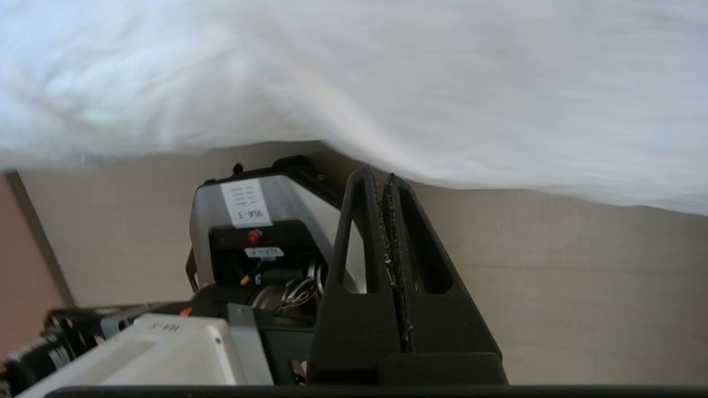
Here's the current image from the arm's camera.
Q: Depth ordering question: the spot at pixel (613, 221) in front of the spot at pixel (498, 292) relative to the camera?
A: Yes.
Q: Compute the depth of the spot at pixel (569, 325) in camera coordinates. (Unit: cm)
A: 81.8
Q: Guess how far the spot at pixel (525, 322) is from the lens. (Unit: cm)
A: 85.7
